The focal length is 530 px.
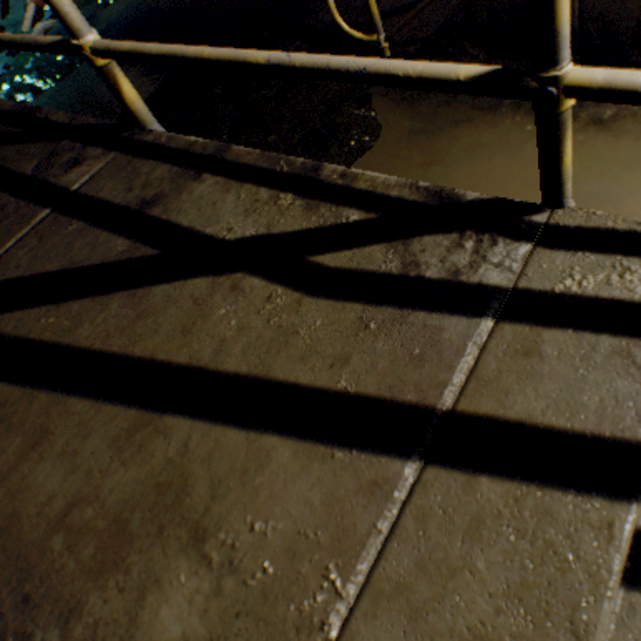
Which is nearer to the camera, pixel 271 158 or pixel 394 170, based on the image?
pixel 271 158

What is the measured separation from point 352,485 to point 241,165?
2.88ft

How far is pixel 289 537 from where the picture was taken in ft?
2.57

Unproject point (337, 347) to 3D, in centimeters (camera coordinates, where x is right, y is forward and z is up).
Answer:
(4, 93, -4)

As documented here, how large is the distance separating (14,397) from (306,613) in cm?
74

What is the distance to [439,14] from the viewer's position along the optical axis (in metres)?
3.06

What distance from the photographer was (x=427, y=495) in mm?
739

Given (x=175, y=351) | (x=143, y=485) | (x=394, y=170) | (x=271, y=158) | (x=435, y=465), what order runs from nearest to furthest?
(x=435, y=465) → (x=143, y=485) → (x=175, y=351) → (x=271, y=158) → (x=394, y=170)

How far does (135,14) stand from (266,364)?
521 cm

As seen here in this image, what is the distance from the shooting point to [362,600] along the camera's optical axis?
0.70 m

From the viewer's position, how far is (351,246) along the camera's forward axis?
1051 millimetres

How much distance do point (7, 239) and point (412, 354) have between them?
3.91 ft

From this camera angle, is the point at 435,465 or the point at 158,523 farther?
the point at 158,523

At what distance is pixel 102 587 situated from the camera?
856 mm

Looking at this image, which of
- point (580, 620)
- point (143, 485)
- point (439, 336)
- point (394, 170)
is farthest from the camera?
point (394, 170)

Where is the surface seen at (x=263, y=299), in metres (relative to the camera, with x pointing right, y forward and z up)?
(-0.10, 1.06, 0.05)

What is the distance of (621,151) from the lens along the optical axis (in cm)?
217

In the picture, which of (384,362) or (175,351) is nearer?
(384,362)

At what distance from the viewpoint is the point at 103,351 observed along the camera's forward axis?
44.7 inches

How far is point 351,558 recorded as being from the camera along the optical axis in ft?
2.42

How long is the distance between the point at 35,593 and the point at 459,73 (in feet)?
3.29

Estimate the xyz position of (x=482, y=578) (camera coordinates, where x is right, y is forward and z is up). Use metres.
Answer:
(0.20, 0.66, -0.31)

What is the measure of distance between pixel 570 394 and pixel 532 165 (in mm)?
1916
